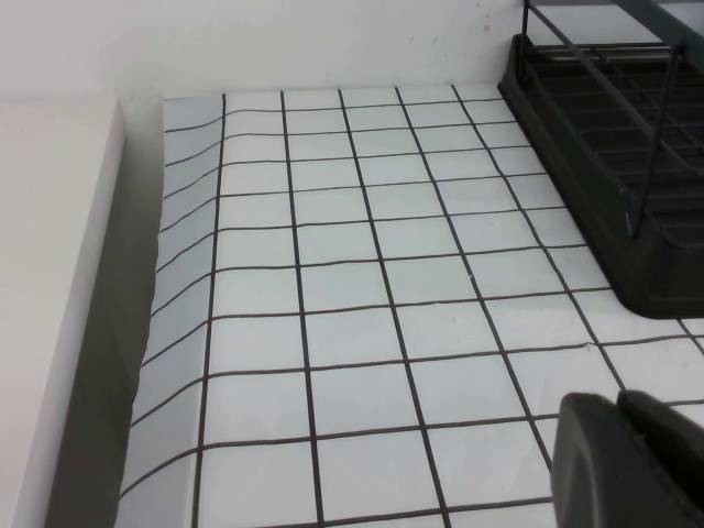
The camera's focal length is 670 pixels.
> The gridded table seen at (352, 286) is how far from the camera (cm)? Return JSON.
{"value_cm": 40.3}
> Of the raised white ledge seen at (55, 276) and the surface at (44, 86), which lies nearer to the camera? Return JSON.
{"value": "raised white ledge seen at (55, 276)"}
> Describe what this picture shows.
A white surface marked with a grid of black lines, with a white ledge on the left, a black rack on the right, and part of a dark gripper in the bottom right corner.
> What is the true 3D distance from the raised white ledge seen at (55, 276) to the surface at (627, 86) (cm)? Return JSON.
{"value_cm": 48.0}
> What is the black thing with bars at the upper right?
A black rack, possibly a dish rack
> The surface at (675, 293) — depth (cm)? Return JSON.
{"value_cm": 37.2}
